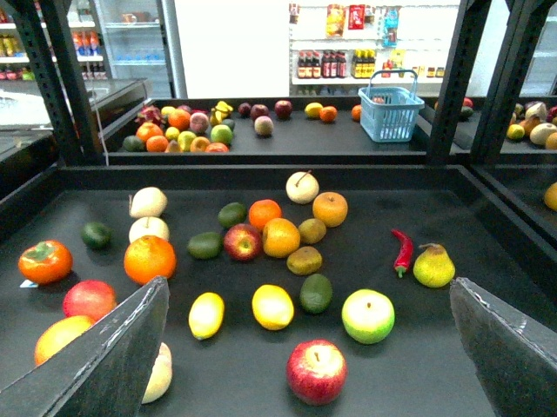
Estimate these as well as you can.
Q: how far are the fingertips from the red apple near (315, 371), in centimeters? 39.9 centimeters
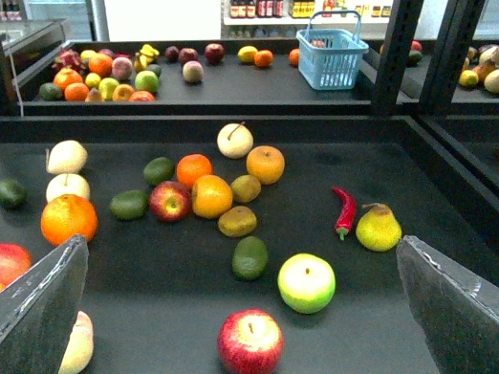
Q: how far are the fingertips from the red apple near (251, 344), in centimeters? 40.5 centimeters
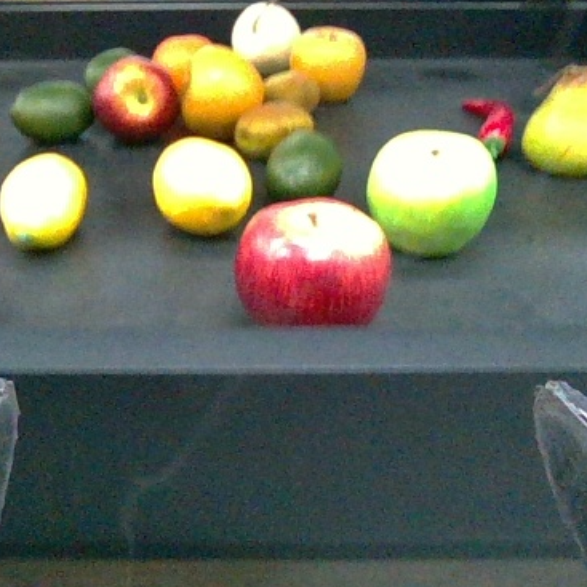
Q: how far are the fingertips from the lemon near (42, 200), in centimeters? 36.8 centimeters
